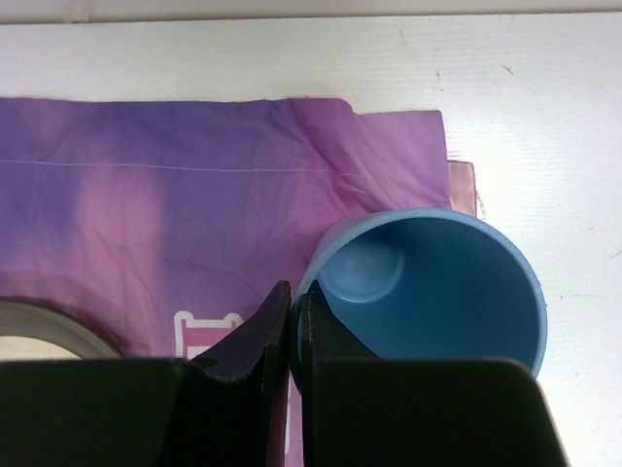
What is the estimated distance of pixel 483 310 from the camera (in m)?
0.155

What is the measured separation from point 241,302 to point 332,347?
18.1 cm

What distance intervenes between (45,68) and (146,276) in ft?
0.521

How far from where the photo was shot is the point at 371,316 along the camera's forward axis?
0.219 meters

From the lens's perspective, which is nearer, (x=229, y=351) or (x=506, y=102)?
(x=229, y=351)

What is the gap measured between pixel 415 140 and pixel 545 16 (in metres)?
0.120

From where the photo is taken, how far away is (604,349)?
0.256 metres

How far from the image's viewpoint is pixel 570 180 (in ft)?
0.828

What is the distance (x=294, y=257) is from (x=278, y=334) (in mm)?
162

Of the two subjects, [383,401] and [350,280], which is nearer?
[383,401]

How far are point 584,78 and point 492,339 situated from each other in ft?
0.683

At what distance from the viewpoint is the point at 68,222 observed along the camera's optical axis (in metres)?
0.256

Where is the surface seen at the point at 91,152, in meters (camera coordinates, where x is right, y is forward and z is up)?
(-0.149, 0.256, 0.057)

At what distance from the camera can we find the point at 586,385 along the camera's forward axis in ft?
0.842

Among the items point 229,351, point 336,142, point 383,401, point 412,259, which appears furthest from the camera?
point 336,142

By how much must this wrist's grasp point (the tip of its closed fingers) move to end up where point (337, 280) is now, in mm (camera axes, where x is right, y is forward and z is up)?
(20, 88, -8)

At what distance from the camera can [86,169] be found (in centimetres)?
25.6

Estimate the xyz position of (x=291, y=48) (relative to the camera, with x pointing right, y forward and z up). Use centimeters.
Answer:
(-1.5, 25.4, 12.5)

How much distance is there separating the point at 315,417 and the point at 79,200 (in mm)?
277

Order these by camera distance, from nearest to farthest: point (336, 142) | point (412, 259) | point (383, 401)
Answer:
point (383, 401) → point (412, 259) → point (336, 142)

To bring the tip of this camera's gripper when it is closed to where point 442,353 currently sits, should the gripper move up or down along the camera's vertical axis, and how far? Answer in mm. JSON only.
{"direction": "down", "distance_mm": 32}

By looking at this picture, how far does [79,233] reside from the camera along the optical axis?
0.256m

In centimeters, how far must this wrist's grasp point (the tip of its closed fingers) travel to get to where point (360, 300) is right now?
9.4

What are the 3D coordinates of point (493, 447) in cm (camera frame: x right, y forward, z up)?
(1.4, 2.9, -1.6)

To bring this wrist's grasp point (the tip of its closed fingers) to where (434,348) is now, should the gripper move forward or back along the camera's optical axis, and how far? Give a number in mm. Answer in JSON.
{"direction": "forward", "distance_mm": 23}

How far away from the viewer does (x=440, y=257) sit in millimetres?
186
